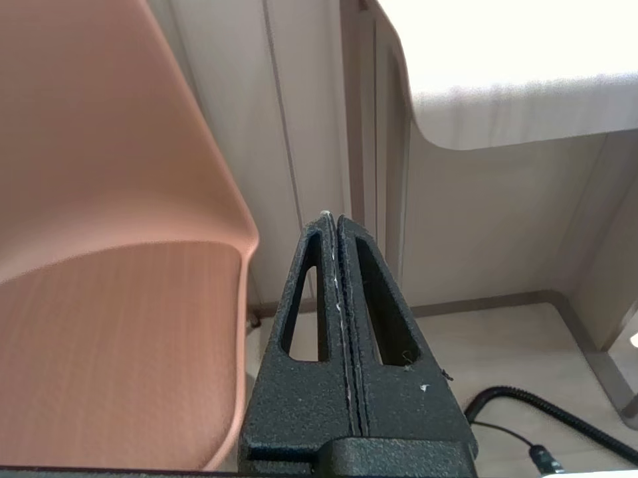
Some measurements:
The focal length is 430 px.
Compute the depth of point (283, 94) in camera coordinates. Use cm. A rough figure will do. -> 65
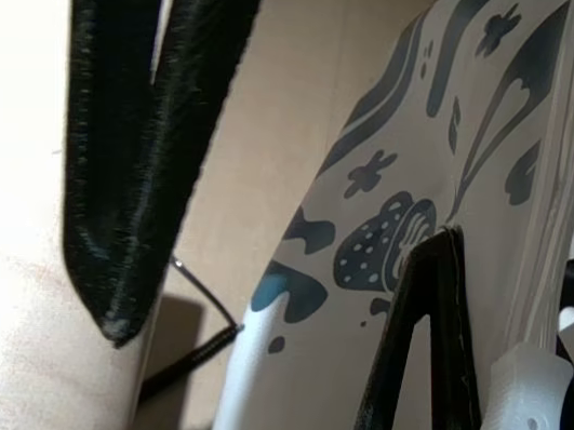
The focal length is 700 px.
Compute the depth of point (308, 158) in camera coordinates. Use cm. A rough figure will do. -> 120
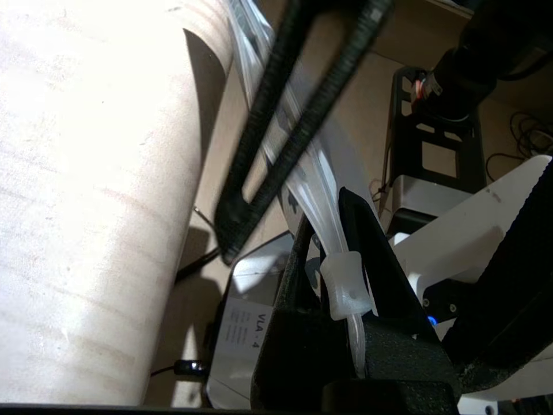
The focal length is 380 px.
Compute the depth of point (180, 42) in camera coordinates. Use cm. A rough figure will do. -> 26
